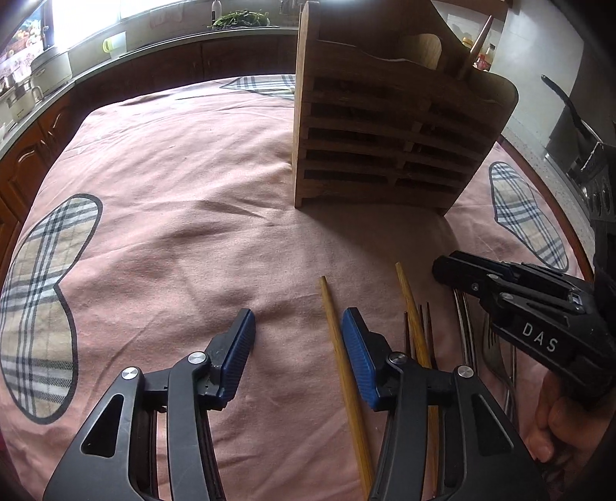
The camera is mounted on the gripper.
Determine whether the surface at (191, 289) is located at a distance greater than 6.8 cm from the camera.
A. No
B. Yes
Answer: B
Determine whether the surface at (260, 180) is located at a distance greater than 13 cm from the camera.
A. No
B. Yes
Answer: B
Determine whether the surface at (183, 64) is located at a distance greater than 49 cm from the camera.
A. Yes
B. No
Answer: A
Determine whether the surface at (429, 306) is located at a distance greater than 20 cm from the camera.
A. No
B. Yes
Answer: A
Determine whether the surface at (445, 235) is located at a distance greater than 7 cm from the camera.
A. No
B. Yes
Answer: B
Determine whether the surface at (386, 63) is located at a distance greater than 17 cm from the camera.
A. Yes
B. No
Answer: B
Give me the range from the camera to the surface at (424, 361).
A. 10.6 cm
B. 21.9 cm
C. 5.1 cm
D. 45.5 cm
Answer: A
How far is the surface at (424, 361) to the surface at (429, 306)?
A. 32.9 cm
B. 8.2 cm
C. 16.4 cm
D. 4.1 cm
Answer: D
